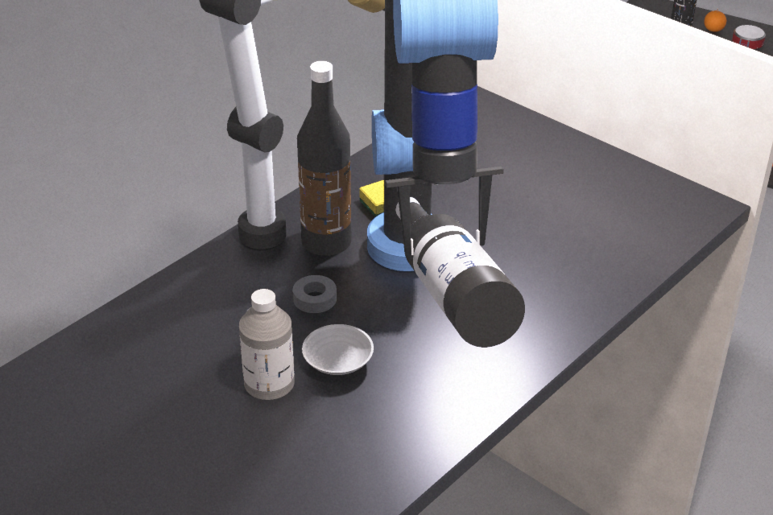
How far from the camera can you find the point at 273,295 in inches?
61.67

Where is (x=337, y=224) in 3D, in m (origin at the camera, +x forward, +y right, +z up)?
(1.840, -0.072, 0.049)

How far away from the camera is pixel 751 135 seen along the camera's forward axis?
1913 mm

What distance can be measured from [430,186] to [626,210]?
357 millimetres

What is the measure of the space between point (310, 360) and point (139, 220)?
6.133 ft

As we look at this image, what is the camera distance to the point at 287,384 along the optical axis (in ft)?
5.347

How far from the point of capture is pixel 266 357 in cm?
158.4

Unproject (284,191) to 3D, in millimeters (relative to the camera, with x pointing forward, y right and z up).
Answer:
(3543, -289, 189)

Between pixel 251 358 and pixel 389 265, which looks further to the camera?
pixel 389 265

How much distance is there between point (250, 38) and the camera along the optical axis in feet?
5.456

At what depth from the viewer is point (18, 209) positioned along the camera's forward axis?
3.464 m

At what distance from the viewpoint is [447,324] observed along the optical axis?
68.89 inches

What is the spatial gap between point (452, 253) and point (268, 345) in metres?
0.344

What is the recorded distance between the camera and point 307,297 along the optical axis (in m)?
1.765

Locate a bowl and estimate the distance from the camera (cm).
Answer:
[337, 349], 170.2 cm

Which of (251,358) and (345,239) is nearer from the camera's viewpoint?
(251,358)

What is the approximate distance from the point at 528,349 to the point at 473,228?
28.3cm

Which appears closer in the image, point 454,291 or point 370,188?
point 454,291
